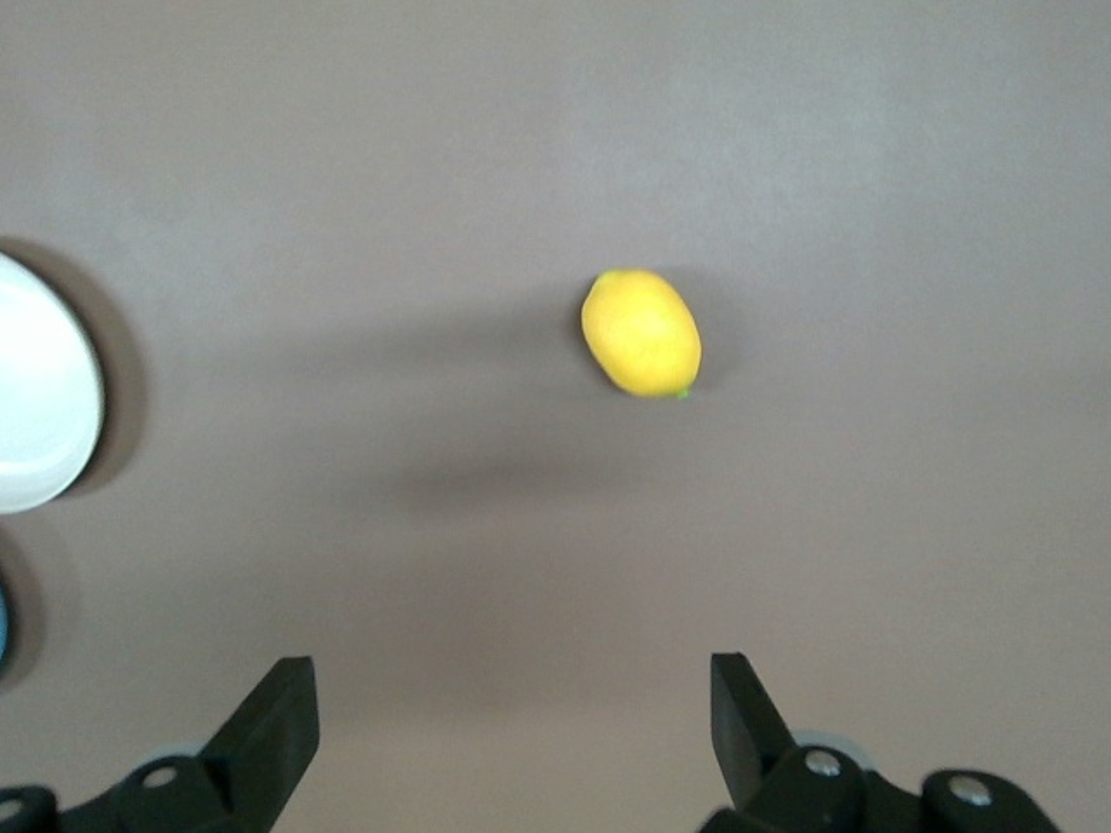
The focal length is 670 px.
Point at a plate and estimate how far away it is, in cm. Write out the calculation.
Location: (52, 389)
Edge pixels: (52, 292), (52, 498)
Apparent size = 498 - 292 = 206 px
Real size: about 15.0 cm
Depth = focal length * real size / apparent size = 670 * 15.0 / 206 = 48.8 cm
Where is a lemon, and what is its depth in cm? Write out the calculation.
Location: (637, 321)
Edge pixels: (641, 269), (641, 394)
Apparent size = 394 - 269 = 125 px
Real size: about 7.6 cm
Depth = focal length * real size / apparent size = 670 * 7.6 / 125 = 40.7 cm
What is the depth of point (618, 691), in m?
0.51
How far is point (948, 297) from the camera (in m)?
0.42
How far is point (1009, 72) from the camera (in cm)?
38.6
